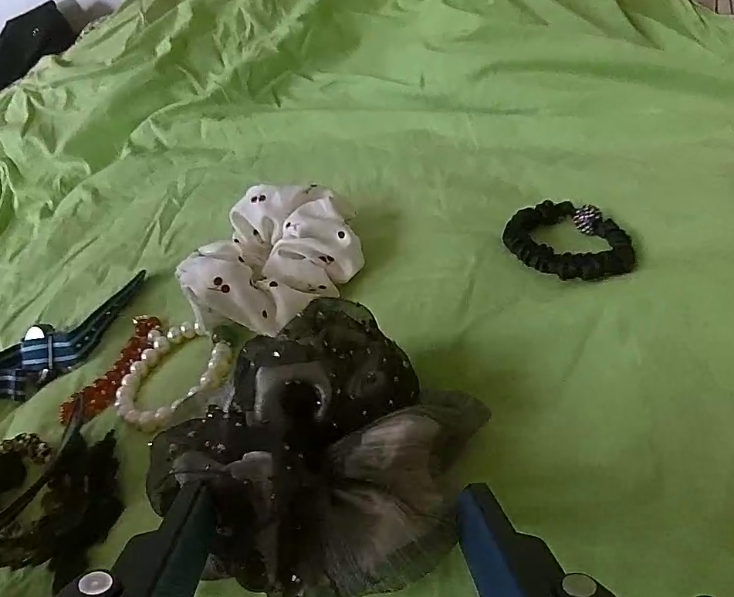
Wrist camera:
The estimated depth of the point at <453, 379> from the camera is 15.9 cm.
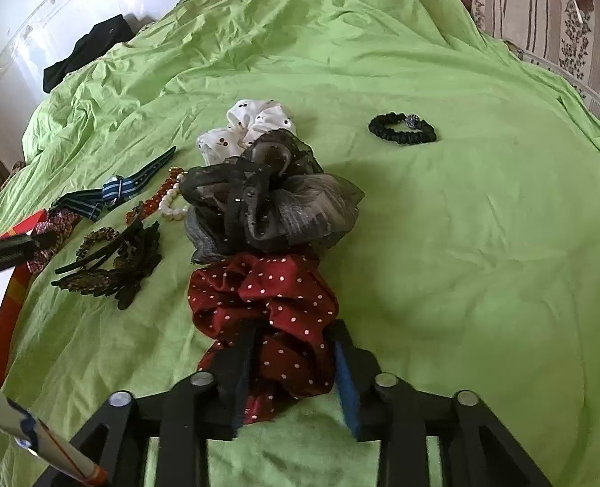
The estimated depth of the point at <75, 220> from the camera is 24.3 cm.
